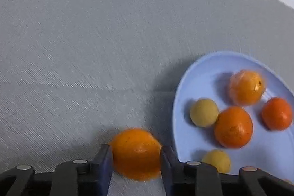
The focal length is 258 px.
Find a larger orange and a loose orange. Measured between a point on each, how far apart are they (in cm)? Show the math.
Larger orange: pixel (234, 126), depth: about 21.6 cm
Loose orange: pixel (135, 158), depth: about 14.5 cm
Difference across the image: about 8.6 cm
Depth difference = 21.6 - 14.5 = 7.1 cm
Total distance = sqrt(difference across the image^2 + depth difference^2) = sqrt(8.6^2 + 7.1^2) = 11.2 cm
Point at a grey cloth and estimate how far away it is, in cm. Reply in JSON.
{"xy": [7, 71], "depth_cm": 19.9}
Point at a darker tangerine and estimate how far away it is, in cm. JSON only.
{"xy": [277, 113], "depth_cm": 25.3}
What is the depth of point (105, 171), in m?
0.11
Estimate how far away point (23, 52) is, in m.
0.21
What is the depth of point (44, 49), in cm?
22.3
